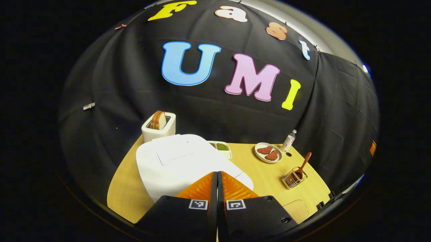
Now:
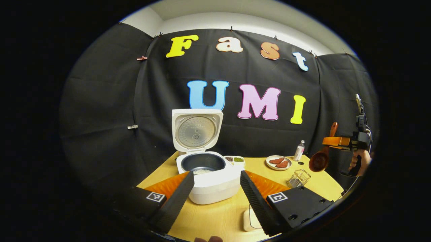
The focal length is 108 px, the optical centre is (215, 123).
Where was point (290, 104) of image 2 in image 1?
[285, 87]
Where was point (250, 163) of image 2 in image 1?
[236, 153]
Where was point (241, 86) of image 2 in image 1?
[235, 55]
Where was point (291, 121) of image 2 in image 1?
[283, 105]
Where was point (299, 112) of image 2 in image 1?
[292, 98]
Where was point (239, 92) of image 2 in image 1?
[232, 62]
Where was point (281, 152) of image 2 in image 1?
[266, 137]
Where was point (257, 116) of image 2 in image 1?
[248, 93]
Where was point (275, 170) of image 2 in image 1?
[265, 162]
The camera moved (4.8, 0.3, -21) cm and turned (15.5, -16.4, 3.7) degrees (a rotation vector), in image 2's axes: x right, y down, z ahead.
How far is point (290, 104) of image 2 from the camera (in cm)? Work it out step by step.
Same point in image 1: (285, 87)
Lens distortion: too large to triangulate
Estimated depth ≈ 73.5 cm
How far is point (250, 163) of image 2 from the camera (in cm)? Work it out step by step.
Same point in image 1: (236, 153)
Lens distortion: too large to triangulate
Estimated depth ≈ 67.6 cm
